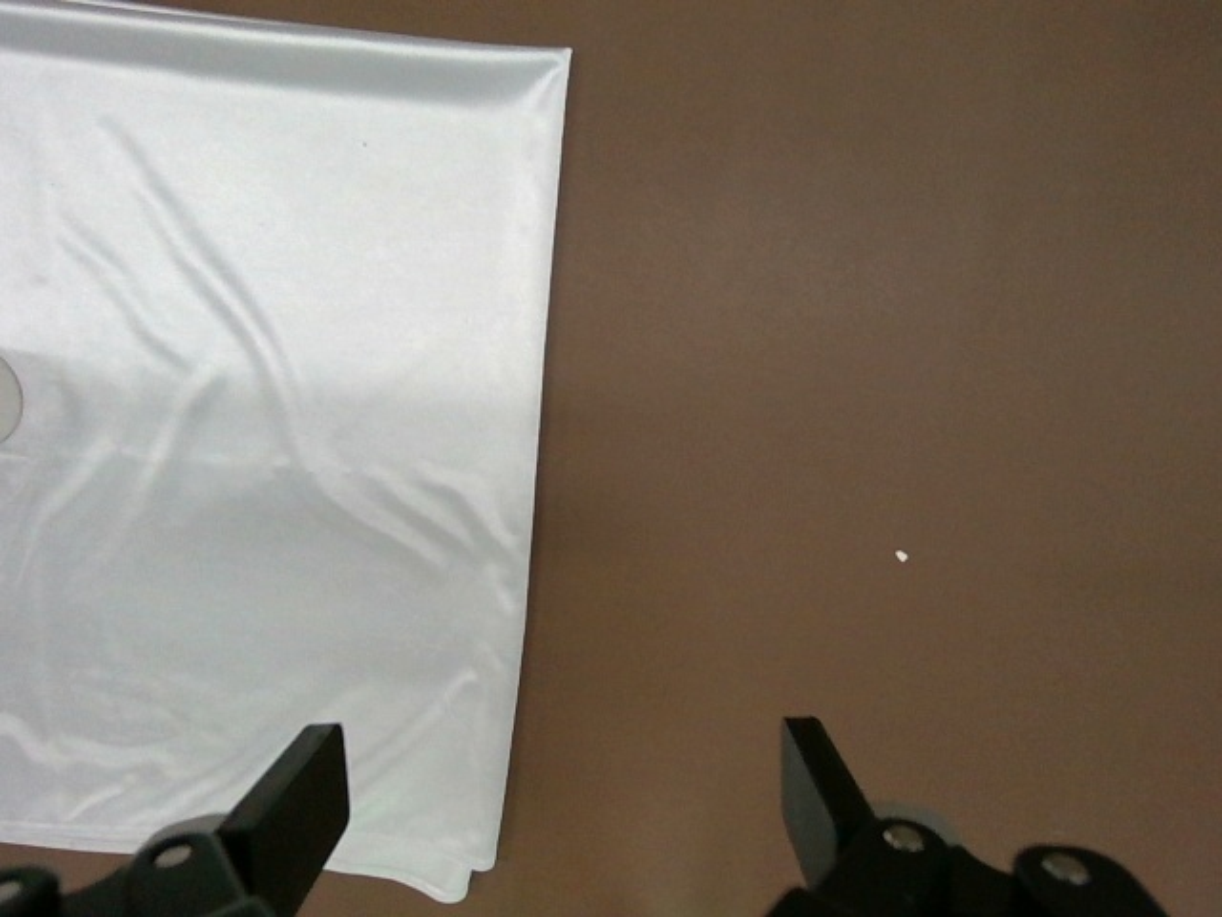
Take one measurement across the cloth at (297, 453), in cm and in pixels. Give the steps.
Real size ≈ 42.3 cm
Edges: (16, 431), (534, 472)
Size in pixels = √((534 - 16)² + (472 - 431)²) = 520 px
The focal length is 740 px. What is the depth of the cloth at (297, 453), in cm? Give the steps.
Depth = focal length × real size / size in pixels = 740 × 42.3 / 520 = 60.2 cm
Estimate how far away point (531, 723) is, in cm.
63.4
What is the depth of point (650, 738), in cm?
63.4
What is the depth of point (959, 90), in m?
0.532
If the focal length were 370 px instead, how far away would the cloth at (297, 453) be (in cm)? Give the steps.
Depth = focal length × real size / size in pixels = 370 × 42.3 / 520 = 30.1 cm
